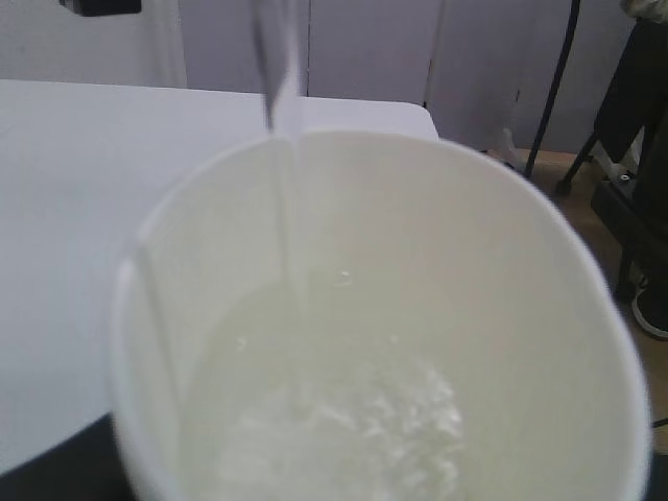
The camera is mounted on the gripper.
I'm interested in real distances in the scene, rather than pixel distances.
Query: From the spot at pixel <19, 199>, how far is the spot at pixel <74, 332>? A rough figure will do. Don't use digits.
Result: Fifteen centimetres.
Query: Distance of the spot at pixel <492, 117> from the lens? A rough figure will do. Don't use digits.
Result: One hundred sixty-eight centimetres.
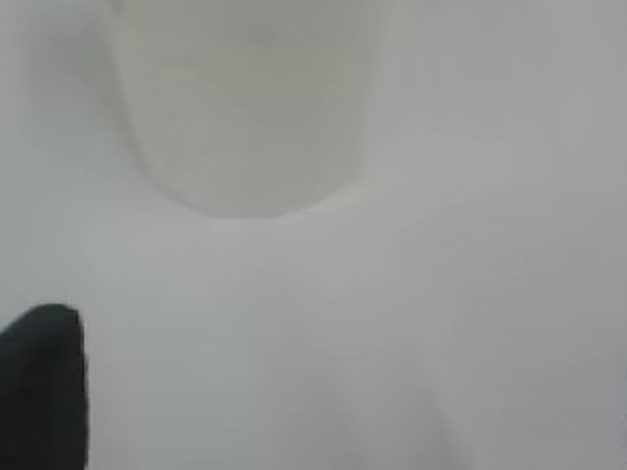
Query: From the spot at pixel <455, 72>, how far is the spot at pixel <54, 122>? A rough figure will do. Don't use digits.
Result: Ten centimetres.
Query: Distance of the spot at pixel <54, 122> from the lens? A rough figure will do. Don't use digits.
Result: Twenty-four centimetres.
